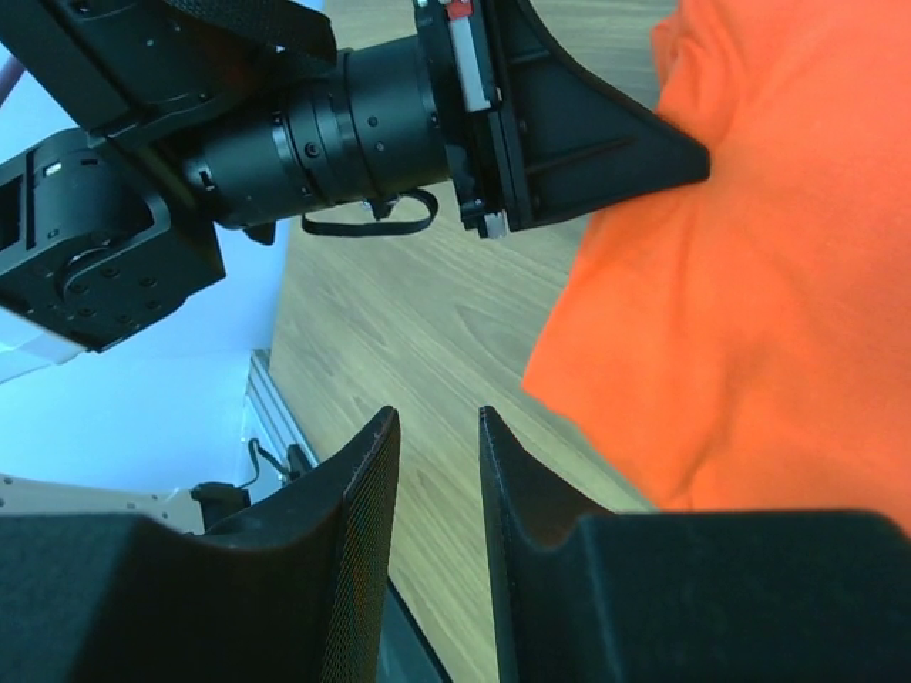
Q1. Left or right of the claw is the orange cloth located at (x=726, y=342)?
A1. right

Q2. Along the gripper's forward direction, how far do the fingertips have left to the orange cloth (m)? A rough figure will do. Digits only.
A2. 0.06

